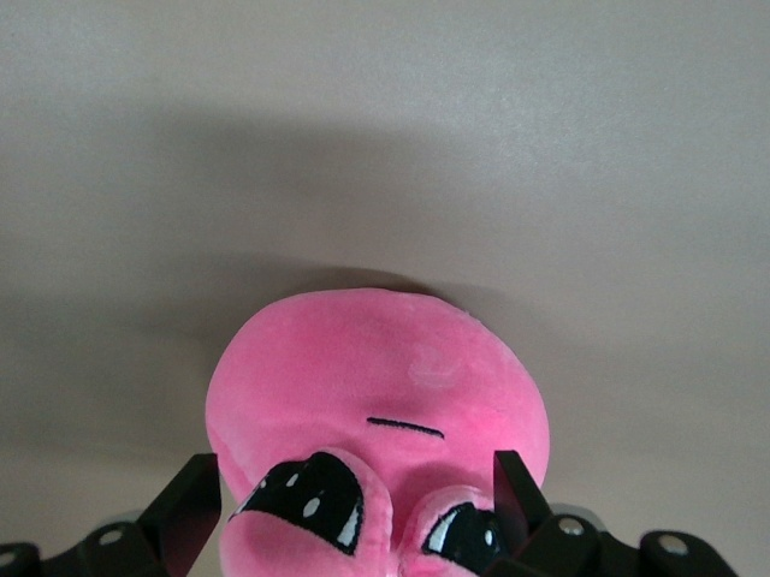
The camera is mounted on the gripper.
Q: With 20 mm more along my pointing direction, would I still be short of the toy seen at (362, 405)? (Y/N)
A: Y
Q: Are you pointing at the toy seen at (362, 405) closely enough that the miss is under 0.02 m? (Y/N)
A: Y
